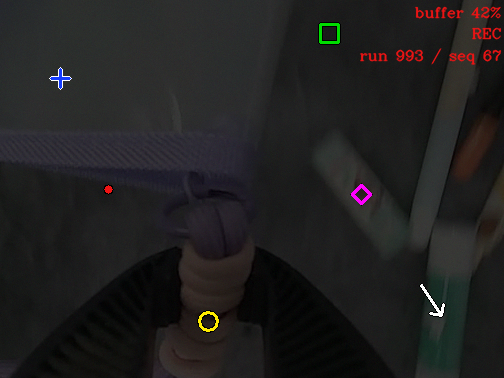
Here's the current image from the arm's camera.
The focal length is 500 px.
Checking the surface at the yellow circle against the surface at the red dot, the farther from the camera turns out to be the surface at the red dot.
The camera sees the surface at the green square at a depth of 0.246 metres.
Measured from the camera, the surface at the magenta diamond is 0.248 metres away.
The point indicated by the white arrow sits 0.243 metres from the camera.
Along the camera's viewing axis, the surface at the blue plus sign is 0.247 metres out.
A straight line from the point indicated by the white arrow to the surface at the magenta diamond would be 0.070 metres long.
